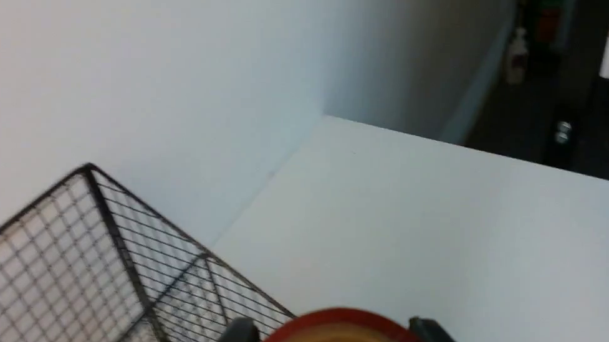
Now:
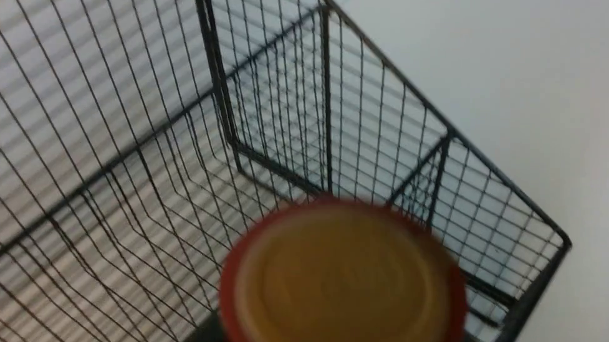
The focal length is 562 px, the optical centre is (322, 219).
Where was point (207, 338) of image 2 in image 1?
on the gripper
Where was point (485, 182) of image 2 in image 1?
out of view
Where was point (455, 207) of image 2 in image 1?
out of view
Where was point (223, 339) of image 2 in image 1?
on the gripper
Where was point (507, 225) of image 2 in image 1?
out of view
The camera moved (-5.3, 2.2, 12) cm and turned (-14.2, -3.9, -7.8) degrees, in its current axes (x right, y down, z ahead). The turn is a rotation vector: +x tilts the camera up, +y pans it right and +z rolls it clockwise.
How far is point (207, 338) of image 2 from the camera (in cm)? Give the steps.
Same point in image 1: it moves with the camera, so can't triangulate
Estimated depth ≈ 10.2 cm
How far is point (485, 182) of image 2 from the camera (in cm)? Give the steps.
Same point in image 1: out of view, so can't triangulate
Estimated depth ≈ 47.7 cm
